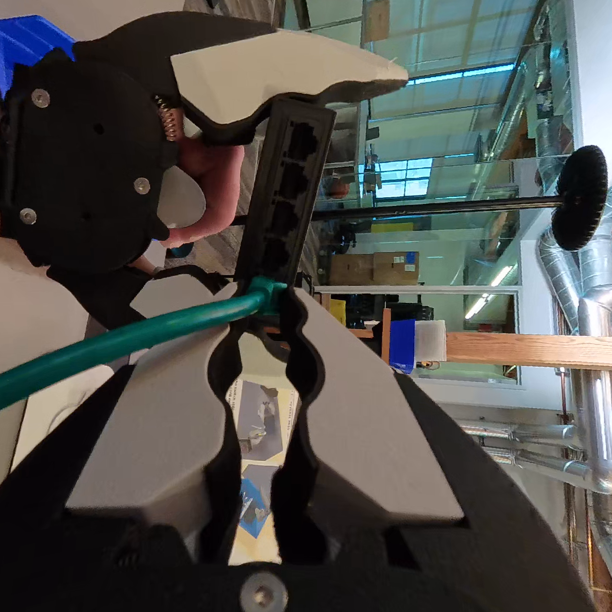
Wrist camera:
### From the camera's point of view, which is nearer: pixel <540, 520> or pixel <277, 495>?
pixel <540, 520>

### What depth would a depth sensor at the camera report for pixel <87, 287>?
about 145 millimetres

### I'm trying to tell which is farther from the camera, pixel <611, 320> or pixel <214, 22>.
pixel <611, 320>

